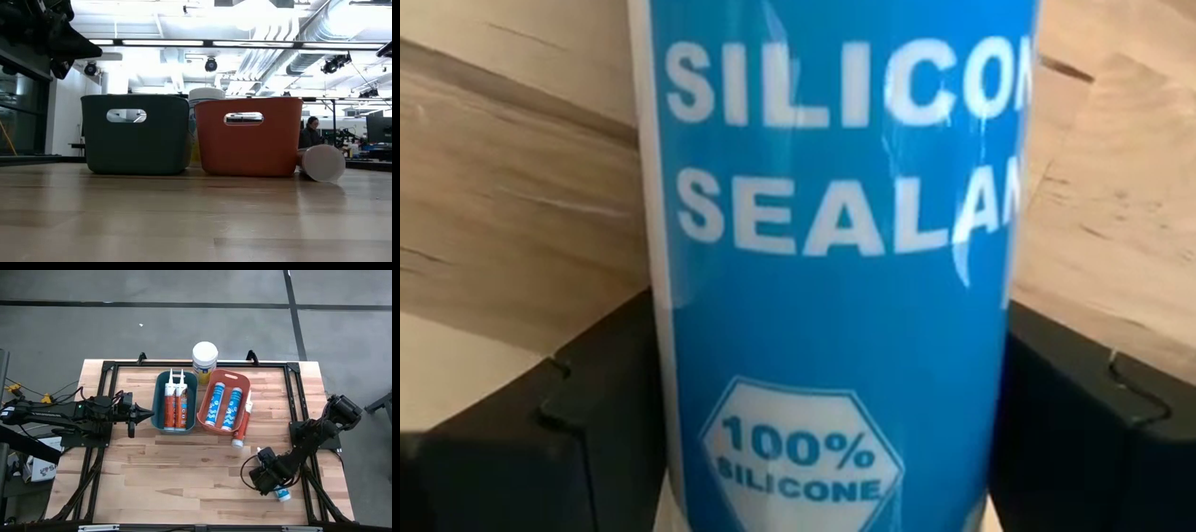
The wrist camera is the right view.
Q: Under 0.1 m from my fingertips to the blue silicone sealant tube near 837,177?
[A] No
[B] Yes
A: [B] Yes
